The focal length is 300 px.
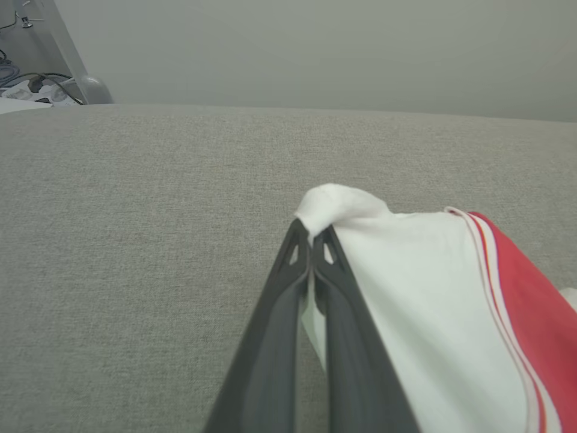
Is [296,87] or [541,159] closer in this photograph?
[541,159]

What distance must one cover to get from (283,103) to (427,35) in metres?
0.259

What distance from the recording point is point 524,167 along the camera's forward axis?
0.269m

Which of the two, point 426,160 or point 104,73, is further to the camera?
point 104,73

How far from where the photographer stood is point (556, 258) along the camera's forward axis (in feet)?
0.680

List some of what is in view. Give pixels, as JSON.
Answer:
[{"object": "garment", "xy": [427, 300]}]

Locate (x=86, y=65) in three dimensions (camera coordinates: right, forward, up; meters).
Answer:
(-0.337, 0.482, 0.253)

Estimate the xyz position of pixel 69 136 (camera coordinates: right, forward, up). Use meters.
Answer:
(-0.194, 0.260, 0.071)

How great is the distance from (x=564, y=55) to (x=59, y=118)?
2.412ft

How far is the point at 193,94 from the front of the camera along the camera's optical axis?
0.525 meters

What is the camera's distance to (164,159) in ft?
0.800

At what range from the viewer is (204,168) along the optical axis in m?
0.239

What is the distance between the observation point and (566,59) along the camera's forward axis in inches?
18.14

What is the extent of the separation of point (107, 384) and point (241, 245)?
0.333 ft

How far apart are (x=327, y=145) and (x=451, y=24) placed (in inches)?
13.75

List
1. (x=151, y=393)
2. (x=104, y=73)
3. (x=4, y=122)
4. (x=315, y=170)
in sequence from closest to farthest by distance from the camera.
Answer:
(x=151, y=393) → (x=315, y=170) → (x=4, y=122) → (x=104, y=73)

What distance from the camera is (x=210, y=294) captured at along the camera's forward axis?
179 millimetres

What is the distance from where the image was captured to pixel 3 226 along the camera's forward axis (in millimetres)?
202
